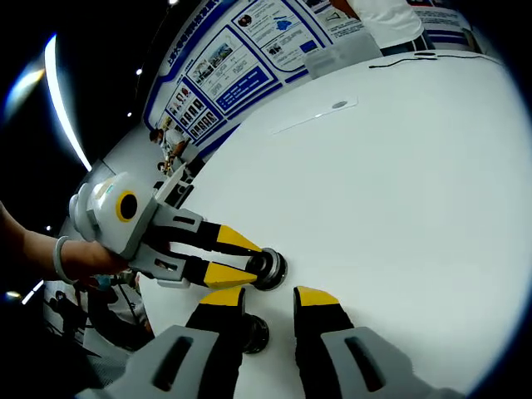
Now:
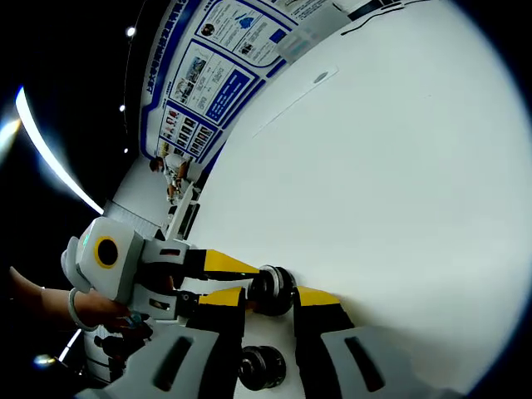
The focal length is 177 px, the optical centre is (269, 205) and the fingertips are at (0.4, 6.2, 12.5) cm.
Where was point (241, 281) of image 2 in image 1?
[242, 257]
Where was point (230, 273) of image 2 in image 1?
[239, 247]
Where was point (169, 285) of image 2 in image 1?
[168, 252]
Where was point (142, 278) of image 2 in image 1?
[149, 238]
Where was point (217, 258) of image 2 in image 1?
[229, 233]
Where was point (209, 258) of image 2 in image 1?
[222, 232]
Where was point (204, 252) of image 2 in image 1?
[219, 226]
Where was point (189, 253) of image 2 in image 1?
[202, 224]
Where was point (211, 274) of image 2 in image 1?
[220, 246]
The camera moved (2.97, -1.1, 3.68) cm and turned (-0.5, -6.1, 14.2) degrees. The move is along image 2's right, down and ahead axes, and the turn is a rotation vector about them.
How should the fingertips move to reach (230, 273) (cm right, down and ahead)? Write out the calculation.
In image 1: (239, 247)
Lens distortion: small
Corrected for the turn = (239, 247) rotated by (0.5, 6.1, -14.2) degrees = (269, 249)
Parallax in x = 269 - 230 = 39 px
Pixels from centre = 269 - 269 = 0 px
Depth = (focal length * move right - pixels from centre * move ahead) / parallax = (177 * 2.97 - 0 * 3.68) / 39 = (525.69 - 0) / 39 = 525.69 / 39 = 13.5 cm
Right of the camera: about -3.2 cm
Down from the camera: about 5.5 cm
Offset = (right, down, depth) - fingertips = (-3.2, 5.5, 13.5) - (0.4, 6.2, 12.5) = (-3.6, -0.7, 1.0) cm
Would the fingertips close on that exact spot? maybe
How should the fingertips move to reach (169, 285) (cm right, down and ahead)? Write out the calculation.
In image 1: (168, 252)
Lens distortion: too large to triangulate
Depth: about 16.1 cm
Right of the camera: about -11.2 cm
Down from the camera: about 9.0 cm
Offset = (right, down, depth) - fingertips = (-11.2, 9.0, 16.1) - (0.4, 6.2, 12.5) = (-11.6, 2.8, 3.6) cm
Would the fingertips close on that exact spot? no
